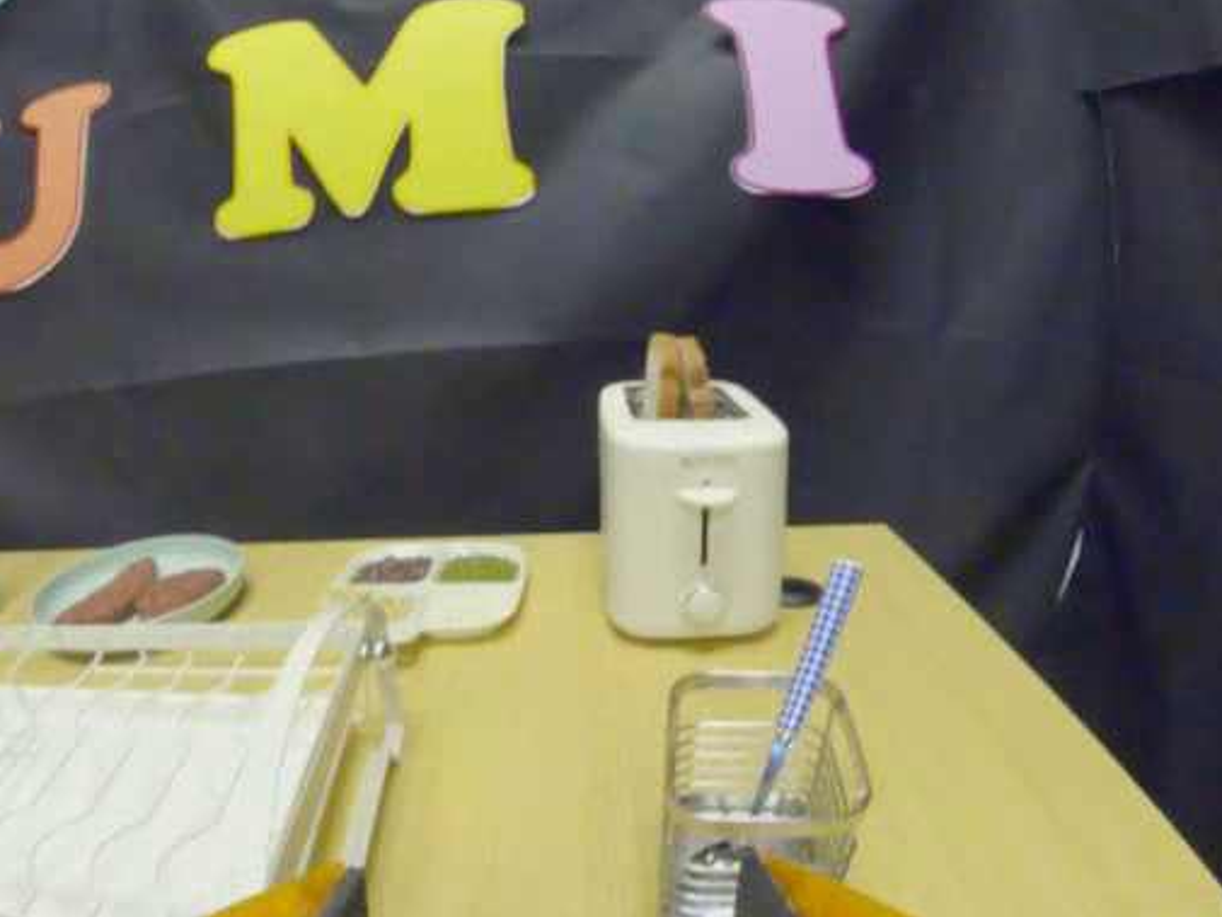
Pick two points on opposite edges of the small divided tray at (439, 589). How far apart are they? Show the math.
Actual span ≈ 13.9 cm
Edges: (356, 592), (523, 592)
Span in pixels = 523 − 356 = 167 px
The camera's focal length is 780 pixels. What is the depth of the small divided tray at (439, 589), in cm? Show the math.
Distance from the camera = focal length × actual span / span in pixels = 780 × 13.9 / 167 = 64.9 cm
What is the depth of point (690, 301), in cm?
75.9
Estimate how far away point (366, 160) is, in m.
0.68
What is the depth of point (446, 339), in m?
0.77
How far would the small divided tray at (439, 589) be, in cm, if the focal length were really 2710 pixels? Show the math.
Distance from the camera = focal length × actual span / span in pixels = 2710 × 13.9 / 167 = 225.6 cm
